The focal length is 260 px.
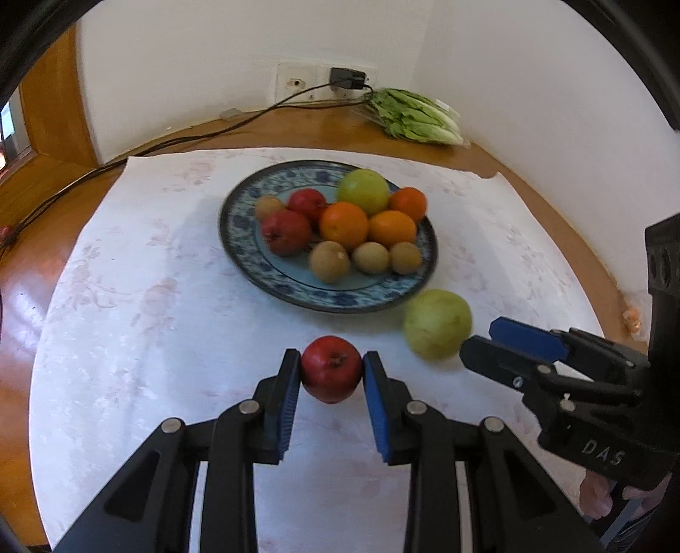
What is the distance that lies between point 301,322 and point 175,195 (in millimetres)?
185

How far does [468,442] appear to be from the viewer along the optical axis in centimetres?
6.3

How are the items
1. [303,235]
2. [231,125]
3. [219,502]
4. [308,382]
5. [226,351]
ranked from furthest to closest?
[231,125]
[303,235]
[226,351]
[308,382]
[219,502]

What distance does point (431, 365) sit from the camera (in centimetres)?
16.1

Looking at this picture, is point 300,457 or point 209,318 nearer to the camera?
point 300,457

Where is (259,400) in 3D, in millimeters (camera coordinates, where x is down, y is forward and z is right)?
(38, 85, -25)

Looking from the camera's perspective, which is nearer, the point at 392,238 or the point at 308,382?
the point at 308,382

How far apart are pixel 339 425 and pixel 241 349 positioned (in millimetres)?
72

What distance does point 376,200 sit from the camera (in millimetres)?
193

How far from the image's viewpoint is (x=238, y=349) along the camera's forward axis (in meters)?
0.146

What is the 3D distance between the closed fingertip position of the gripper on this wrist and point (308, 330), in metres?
0.034

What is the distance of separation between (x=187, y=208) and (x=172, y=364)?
145 mm

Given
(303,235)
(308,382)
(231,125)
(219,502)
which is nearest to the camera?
(219,502)

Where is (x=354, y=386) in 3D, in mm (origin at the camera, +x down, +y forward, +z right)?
(42, 110, 12)

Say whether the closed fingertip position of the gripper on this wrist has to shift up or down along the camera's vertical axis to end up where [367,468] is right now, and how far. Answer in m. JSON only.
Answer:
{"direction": "down", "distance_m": 0.062}

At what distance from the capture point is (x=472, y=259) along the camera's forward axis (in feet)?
0.753

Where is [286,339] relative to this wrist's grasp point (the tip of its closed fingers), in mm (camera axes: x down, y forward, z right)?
(-6, 25, -25)

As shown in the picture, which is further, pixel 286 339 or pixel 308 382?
pixel 286 339

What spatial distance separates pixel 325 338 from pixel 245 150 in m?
0.282

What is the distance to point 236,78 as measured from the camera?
0.308 metres

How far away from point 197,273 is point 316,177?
5.82 inches

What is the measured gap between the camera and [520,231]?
0.279 meters

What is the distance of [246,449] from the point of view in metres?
0.063

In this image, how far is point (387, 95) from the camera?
0.374 m

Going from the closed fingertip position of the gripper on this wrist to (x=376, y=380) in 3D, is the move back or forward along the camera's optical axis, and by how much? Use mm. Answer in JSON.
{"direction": "back", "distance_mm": 36}

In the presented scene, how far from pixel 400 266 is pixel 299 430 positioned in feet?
0.409

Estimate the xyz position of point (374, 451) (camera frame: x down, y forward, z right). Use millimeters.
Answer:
(89, 125, 26)
